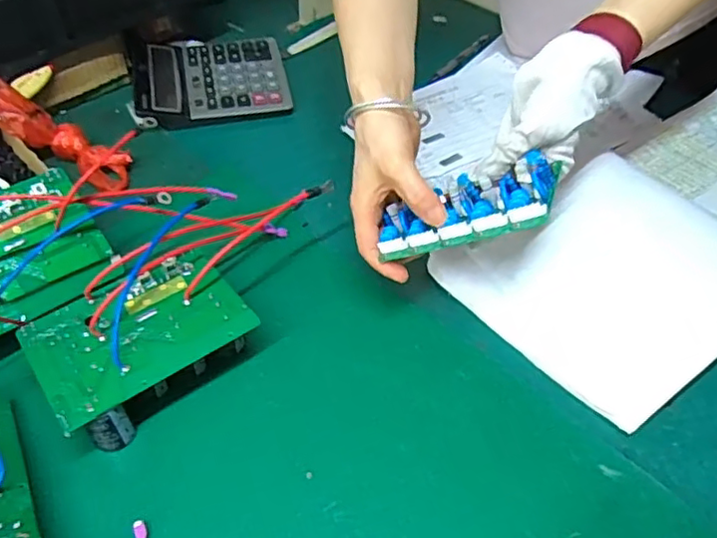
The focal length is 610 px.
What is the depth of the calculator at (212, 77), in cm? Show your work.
Endpoints: (133, 90), (288, 79)
Physical span ≈ 19.6 cm
Span in the image = √((288 − 133)² + (90 − 79)²) = 155 px
Distance = focal length × physical span ÷ span in the image = 610 × 19.6 ÷ 155 = 77.1 cm
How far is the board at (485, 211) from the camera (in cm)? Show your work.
Endpoints: (378, 233), (567, 171)
Physical span ≈ 14.4 cm
Span in the image = √((567 − 378)² + (233 − 171)²) = 199 px
Distance = focal length × physical span ÷ span in the image = 610 × 14.4 ÷ 199 = 44.1 cm
